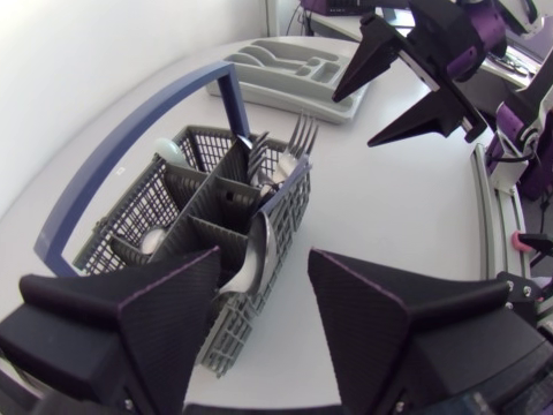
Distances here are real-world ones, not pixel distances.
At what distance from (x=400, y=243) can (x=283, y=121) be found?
1.006ft

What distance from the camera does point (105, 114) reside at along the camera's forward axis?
0.558 meters

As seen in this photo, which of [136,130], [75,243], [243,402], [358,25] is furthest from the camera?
[358,25]

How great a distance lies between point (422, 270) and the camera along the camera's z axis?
29.3 cm

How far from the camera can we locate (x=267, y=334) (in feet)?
0.851

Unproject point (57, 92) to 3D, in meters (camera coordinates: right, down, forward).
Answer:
(-0.531, -0.267, 0.419)

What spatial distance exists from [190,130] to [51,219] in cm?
21.6

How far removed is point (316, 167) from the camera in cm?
40.5

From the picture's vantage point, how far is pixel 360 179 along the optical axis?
0.388 m

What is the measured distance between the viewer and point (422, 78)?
0.650 ft

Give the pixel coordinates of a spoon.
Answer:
(256, 250)

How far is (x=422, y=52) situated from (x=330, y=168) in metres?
0.245

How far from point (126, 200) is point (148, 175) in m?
0.037

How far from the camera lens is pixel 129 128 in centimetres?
12.7

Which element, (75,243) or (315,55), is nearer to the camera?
(75,243)

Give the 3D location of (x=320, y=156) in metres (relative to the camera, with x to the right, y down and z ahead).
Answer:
(0.074, -0.084, 0.421)

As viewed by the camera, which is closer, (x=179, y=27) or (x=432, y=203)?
(x=432, y=203)

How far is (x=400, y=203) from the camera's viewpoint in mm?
357

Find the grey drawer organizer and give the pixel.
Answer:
[287, 70]
